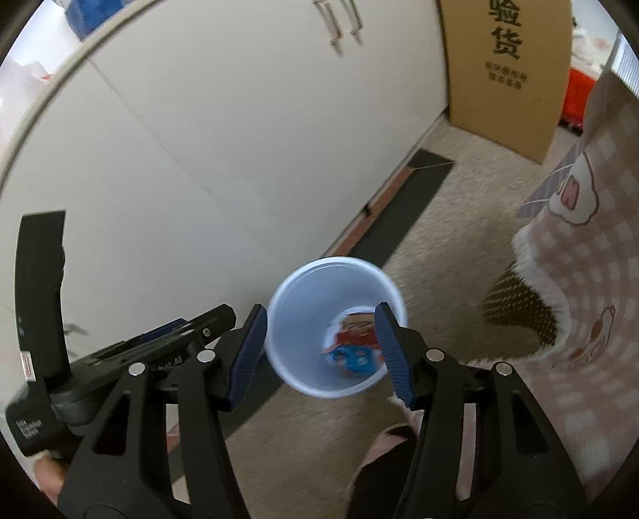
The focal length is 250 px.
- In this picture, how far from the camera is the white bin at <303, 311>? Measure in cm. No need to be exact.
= 52
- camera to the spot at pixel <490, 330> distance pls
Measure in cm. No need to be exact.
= 50
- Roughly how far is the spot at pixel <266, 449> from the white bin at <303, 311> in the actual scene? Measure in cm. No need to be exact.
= 48
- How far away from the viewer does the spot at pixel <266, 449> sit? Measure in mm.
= 528
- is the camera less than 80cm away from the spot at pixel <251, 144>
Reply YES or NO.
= YES
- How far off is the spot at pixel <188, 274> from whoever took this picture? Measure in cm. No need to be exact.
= 40
